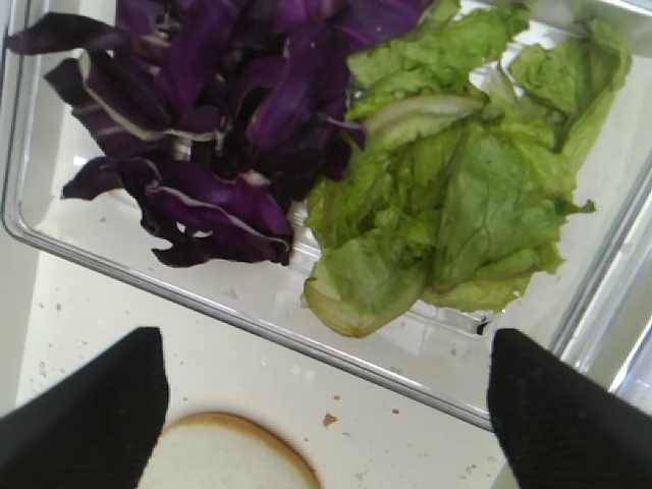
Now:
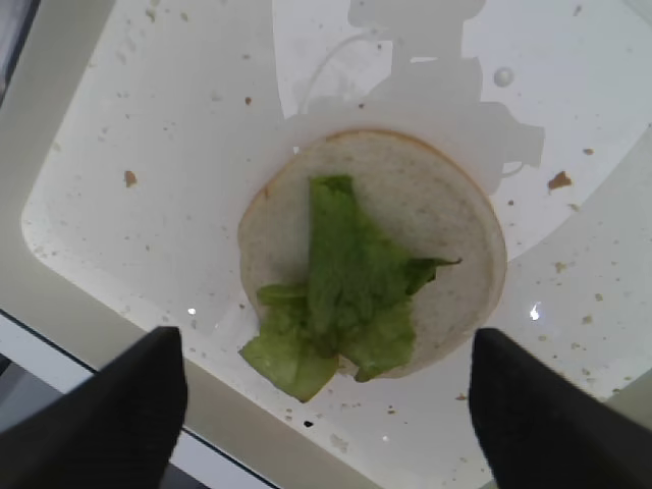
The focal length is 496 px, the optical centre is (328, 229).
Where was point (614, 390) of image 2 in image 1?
out of view
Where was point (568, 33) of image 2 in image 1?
[287, 332]
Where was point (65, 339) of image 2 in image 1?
out of view
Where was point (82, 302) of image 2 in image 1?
out of view
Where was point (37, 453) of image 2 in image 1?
on the gripper
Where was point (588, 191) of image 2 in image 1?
[348, 421]
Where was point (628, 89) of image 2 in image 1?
[338, 355]
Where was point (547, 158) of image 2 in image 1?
[312, 406]
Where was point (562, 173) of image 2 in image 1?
[326, 413]
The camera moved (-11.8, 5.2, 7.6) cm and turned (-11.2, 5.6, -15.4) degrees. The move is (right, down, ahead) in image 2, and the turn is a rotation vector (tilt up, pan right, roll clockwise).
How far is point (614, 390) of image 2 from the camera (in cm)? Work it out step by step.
Match in image 1: out of view, so can't triangulate
Depth ≈ 19.7 cm
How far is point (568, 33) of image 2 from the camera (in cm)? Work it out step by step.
Match in image 1: (287, 332)
Lens distortion: small
With the camera's turn undone = (287, 332) rotated by (11.2, -5.6, 15.4) degrees = (226, 215)
Parallax in x = 226 − 568 = -342 px
Pixels from centre = 226 − 328 = -102 px
Depth = (focal length × move right − pixels from centre × move ahead) / parallax = (496 × (-11.8) − (-102) × 7.6) / (-342) = (-5852.8 − (-775.2)) / (-342) = -5077.6 / (-342) = 14.8 cm
